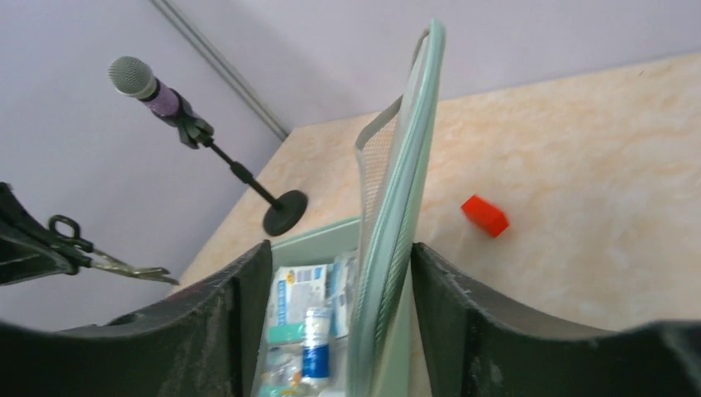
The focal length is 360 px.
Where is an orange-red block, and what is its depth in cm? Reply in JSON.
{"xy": [485, 215], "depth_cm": 41.1}
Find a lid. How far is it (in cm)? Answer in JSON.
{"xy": [393, 203], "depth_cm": 12.4}
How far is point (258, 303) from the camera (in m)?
0.122
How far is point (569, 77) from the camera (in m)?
0.512
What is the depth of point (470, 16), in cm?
52.0
